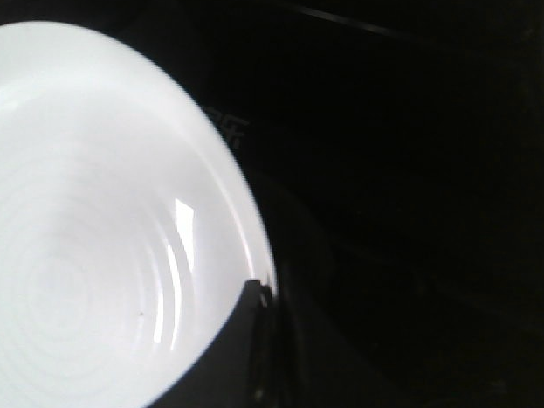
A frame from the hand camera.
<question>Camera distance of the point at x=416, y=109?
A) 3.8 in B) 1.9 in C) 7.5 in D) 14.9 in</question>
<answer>C) 7.5 in</answer>
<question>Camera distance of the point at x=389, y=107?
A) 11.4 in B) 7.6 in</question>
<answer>B) 7.6 in</answer>
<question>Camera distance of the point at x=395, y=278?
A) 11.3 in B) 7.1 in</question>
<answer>B) 7.1 in</answer>
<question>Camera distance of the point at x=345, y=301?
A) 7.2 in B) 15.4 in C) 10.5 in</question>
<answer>A) 7.2 in</answer>
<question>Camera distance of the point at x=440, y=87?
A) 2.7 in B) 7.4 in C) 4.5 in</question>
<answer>B) 7.4 in</answer>
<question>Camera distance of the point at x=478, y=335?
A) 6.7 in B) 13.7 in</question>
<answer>A) 6.7 in</answer>
